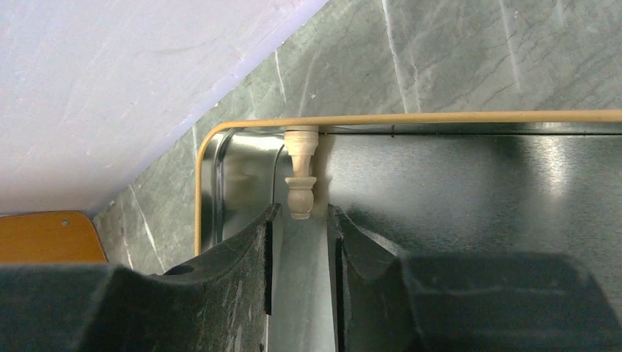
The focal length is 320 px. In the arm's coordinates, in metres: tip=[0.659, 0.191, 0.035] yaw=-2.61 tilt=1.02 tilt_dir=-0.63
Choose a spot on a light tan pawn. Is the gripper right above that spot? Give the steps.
Light tan pawn: at (301, 184)
Spot straight below the gripper: (308, 213)
Offset right in the picture ≈ -0.003 m
Offset up in the picture ≈ 0.015 m
Picture right, in the arm's axes = (cos(yaw), sin(yaw)) = (cos(-2.61), sin(-2.61)) = (-0.862, -0.507)
Picture up, in the arm's axes = (-sin(yaw), cos(yaw)) = (0.507, -0.862)
Move = offset right × picture right + offset up × picture up = -0.003 × (-0.862, -0.507) + 0.015 × (0.507, -0.862) = (0.010, -0.011) m
New position = tip + move = (0.659, 0.191) + (0.010, -0.011) = (0.669, 0.180) m
Distance to move = √(0.010² + (-0.011)²) = 0.015 m
Lined up (within 0.02 m)? 0.015 < 0.02, so yes
